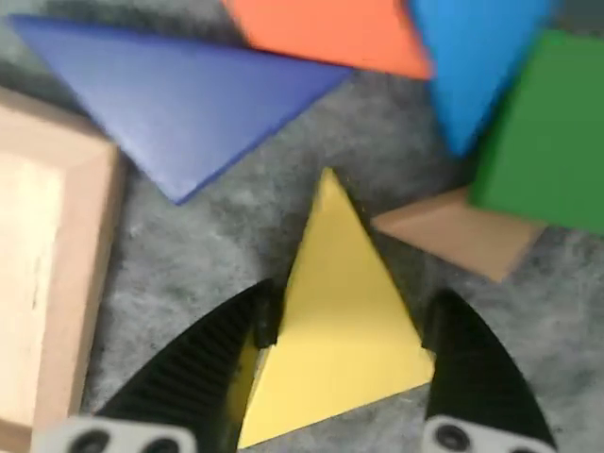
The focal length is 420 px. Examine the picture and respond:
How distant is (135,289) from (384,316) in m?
0.069

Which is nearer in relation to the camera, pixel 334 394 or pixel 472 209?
pixel 472 209

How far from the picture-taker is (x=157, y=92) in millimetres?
86

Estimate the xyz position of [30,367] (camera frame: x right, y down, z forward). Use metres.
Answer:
(-0.086, 0.043, 0.130)

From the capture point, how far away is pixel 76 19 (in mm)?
89

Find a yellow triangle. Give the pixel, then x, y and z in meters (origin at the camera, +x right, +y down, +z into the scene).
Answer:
(336, 331), at (0.007, 0.028, 0.114)

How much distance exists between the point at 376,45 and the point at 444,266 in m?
0.060

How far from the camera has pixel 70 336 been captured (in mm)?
113

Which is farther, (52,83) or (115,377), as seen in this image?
(115,377)

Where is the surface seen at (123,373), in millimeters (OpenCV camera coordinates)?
(-59, 46, 133)

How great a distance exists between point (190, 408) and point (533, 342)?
0.098 m

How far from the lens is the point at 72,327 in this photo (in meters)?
0.112

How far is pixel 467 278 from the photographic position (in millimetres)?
115

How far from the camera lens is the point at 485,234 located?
0.098 m

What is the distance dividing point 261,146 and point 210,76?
2.0cm

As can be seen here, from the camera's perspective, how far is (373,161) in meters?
0.101

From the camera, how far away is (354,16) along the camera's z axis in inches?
3.10

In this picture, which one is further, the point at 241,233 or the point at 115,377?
the point at 115,377

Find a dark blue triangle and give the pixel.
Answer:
(189, 99)
